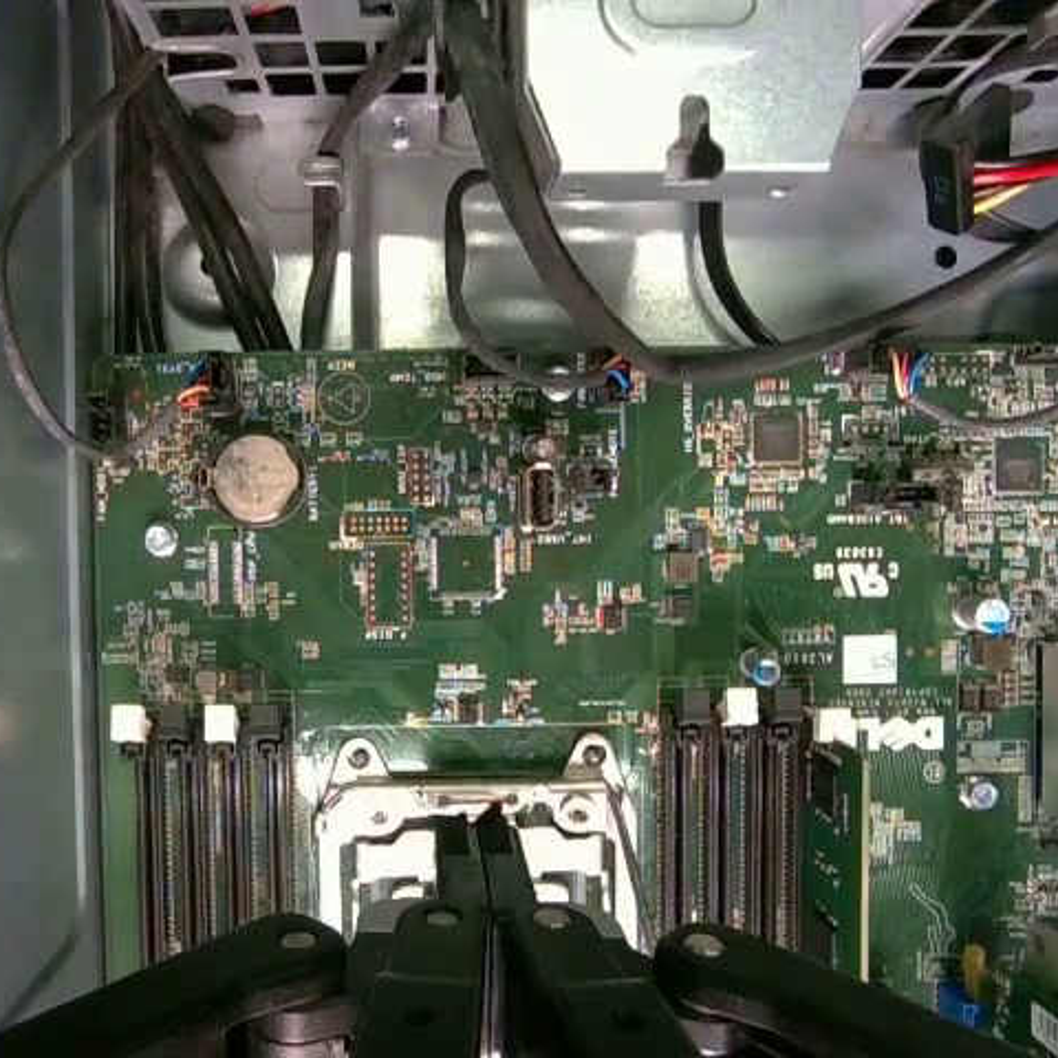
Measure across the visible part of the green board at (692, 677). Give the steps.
Actual size ≈ 22.4 cm
Endpoints: (99, 669), (1036, 683)
Size in the image = √((1036 − 99)² + (683 − 669)²) = 937 px
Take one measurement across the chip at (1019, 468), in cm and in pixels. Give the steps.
Actual size ≈ 1.3 cm
Endpoints: (1019, 437), (1019, 492)
Size in the image = 492 − 437 = 55 px
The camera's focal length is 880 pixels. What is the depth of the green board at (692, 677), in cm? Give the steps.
Distance from the camera = focal length × actual size / size in the image = 880 × 22.4 / 937 = 21.0 cm
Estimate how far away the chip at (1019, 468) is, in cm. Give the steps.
Distance from the camera = focal length × actual size / size in the image = 880 × 1.3 / 55 = 20.8 cm
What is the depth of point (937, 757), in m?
0.208
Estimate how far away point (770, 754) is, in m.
0.203
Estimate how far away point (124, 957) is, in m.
0.207
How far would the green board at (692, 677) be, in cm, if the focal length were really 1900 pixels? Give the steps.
Distance from the camera = focal length × actual size / size in the image = 1900 × 22.4 / 937 = 45.4 cm
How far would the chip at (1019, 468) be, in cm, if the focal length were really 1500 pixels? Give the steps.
Distance from the camera = focal length × actual size / size in the image = 1500 × 1.3 / 55 = 35.5 cm
